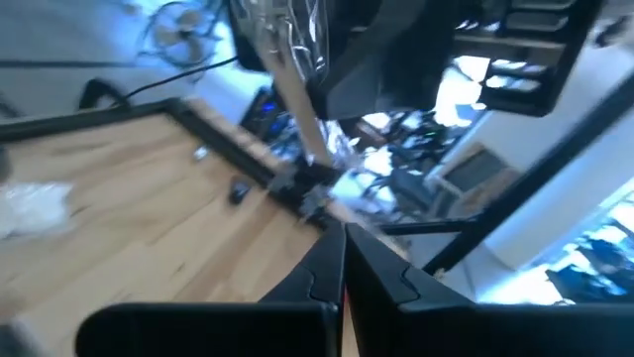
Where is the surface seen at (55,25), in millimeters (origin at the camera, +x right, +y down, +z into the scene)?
(-1987, -1178, 2398)

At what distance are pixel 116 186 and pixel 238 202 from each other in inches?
8.48

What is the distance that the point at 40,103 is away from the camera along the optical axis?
1.727m

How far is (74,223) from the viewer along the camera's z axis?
417mm

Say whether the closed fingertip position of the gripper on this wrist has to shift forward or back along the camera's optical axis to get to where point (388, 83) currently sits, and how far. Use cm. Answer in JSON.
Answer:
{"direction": "forward", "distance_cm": 3.2}

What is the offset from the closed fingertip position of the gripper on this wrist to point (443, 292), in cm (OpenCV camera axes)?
(1.4, 0.2, -4.8)

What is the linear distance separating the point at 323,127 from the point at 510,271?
16.079ft

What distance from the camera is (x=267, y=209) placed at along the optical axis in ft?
2.295

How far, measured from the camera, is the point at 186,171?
2.089ft

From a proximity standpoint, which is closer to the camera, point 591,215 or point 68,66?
point 68,66

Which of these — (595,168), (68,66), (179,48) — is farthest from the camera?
(595,168)

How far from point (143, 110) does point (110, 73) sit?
7.006 ft

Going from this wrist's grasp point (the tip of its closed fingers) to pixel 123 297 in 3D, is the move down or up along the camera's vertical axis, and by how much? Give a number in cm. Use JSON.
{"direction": "down", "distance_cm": 12.0}

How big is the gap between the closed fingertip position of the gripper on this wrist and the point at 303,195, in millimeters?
647

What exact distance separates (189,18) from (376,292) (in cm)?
343.6

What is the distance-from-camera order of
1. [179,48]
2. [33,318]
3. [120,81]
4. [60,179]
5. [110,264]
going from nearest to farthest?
[33,318], [110,264], [60,179], [120,81], [179,48]

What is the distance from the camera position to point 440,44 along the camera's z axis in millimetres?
141

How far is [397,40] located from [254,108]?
2.609 metres

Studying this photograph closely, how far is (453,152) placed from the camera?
2.790 meters

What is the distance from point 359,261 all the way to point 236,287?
1.496ft

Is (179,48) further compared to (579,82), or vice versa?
(579,82)

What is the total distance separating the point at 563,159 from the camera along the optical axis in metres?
0.593

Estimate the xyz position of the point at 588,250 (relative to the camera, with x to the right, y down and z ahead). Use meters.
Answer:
(3.155, 0.806, 3.710)

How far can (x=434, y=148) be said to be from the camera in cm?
281.7

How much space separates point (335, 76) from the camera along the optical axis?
0.376ft

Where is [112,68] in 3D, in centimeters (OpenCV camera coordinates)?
(-157.5, -85.6, 242.1)

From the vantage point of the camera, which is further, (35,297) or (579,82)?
(579,82)
